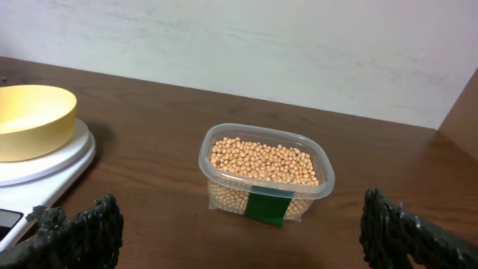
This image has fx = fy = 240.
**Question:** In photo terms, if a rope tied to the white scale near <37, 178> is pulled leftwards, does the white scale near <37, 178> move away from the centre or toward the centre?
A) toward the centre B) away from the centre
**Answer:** B)

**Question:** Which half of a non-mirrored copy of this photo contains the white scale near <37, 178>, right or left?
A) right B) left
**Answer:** B)

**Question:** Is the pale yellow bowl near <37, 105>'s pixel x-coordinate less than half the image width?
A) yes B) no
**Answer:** A)

